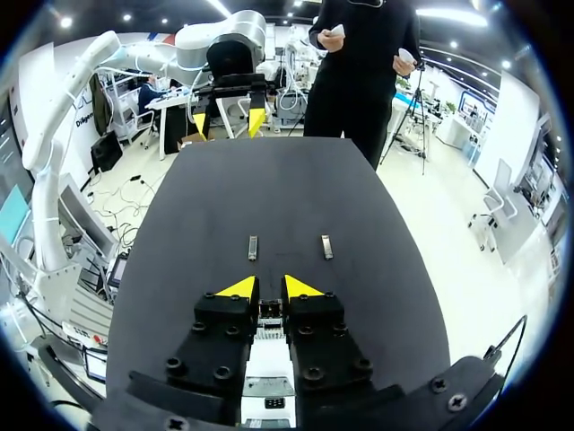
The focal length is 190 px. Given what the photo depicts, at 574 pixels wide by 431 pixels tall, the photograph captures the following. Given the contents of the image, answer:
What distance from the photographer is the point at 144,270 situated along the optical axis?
321mm

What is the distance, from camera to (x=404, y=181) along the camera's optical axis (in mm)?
1795

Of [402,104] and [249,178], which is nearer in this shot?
[249,178]

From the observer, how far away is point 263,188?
1.589ft

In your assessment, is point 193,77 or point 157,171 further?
point 157,171

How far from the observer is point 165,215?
1.398 ft

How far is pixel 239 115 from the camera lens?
223.8cm

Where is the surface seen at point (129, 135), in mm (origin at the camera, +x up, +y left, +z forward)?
(1350, 2646, 2456)

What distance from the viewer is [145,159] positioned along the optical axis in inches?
83.07

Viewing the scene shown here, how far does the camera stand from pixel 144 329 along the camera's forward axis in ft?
0.773

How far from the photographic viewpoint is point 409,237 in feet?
1.189

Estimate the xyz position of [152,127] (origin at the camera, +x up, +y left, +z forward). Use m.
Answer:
(1.301, 1.951, 2.297)

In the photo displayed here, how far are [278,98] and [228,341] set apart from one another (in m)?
2.547

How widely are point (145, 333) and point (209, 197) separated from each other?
0.356 m

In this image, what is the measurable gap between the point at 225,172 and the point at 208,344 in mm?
514

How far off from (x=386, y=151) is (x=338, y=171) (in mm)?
2094

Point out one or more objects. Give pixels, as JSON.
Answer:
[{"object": "module", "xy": [268, 311]}]
